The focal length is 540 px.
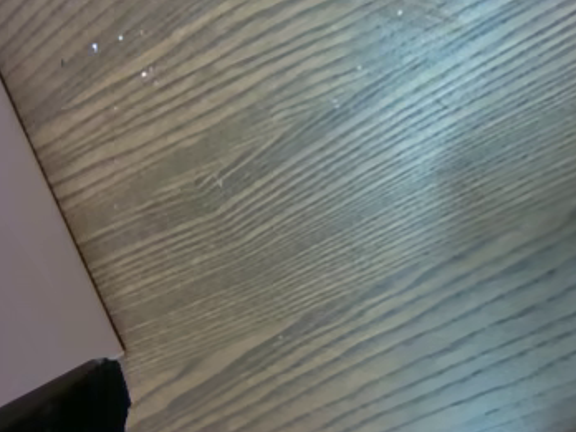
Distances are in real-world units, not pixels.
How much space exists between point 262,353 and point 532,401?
0.14 m

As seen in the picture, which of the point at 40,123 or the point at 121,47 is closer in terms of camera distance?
the point at 121,47

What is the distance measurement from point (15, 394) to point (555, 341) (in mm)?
258

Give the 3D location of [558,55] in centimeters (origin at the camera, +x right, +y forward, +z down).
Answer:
(11.7, 21.5, -7.0)

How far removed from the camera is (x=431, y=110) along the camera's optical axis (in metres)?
0.24

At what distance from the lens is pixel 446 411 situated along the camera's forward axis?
27.2 centimetres

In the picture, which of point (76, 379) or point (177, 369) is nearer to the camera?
point (76, 379)

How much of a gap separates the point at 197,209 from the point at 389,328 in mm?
122

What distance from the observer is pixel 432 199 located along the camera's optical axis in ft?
0.82

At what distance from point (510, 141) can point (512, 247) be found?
0.164ft

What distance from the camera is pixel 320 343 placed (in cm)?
29.3

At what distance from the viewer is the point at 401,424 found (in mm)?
284

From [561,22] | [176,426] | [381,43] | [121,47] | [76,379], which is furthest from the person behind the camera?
[176,426]

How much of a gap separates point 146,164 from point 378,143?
133 millimetres

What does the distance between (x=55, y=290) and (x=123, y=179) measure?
0.230 ft

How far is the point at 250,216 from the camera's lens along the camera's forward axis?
0.29 m

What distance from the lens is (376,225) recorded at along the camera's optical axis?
266 millimetres

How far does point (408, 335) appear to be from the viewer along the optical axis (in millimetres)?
272

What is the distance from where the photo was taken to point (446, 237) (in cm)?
25.3

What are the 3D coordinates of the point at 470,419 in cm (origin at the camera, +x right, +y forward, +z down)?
(9.4, 26.8, 10.5)

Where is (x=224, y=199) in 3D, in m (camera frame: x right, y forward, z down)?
(-0.033, 0.297, -0.009)

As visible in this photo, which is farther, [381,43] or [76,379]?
[381,43]

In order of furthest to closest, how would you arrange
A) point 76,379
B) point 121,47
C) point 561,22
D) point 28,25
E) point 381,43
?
1. point 28,25
2. point 121,47
3. point 381,43
4. point 561,22
5. point 76,379
